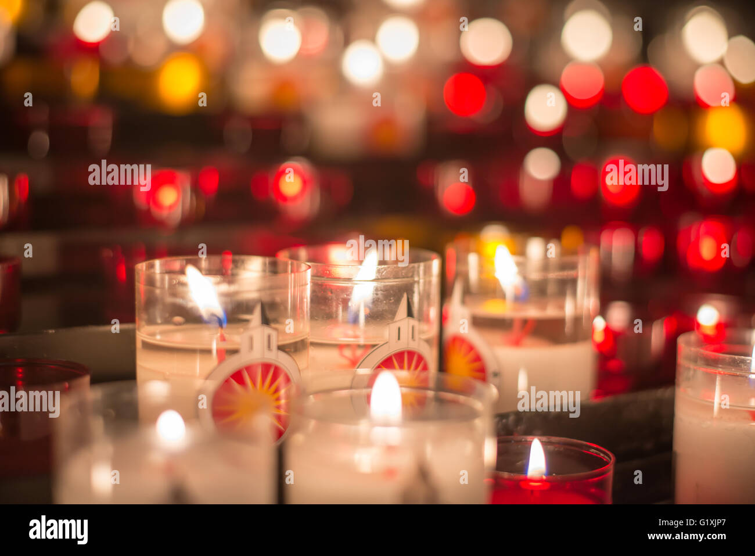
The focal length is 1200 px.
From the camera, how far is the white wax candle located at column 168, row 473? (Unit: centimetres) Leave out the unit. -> 32.6
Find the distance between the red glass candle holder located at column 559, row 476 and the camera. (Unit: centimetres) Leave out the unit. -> 39.9
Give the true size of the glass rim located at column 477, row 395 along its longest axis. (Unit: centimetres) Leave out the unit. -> 6.0
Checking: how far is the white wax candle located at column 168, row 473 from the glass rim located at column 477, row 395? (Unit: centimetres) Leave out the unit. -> 9.3
